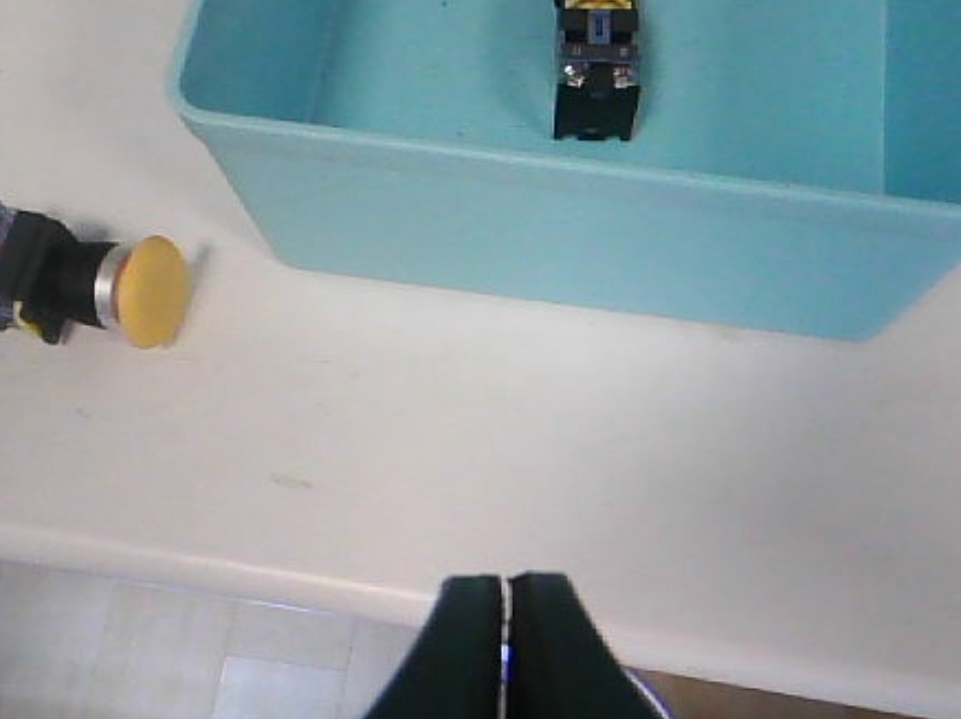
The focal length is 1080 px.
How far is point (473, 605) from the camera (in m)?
0.104
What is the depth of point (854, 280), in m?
0.330
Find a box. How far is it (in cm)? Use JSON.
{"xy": [838, 133], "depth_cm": 40.7}
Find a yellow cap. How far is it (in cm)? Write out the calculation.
Pixel: (152, 280)
Edge pixels: (152, 236), (152, 346)
Size in the image = 346 - 236 = 110 px
Actual size ≈ 3.6 cm
Distance = focal length × actual size / size in the image = 1080 × 3.6 / 110 = 35.3 cm
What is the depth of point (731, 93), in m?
0.414
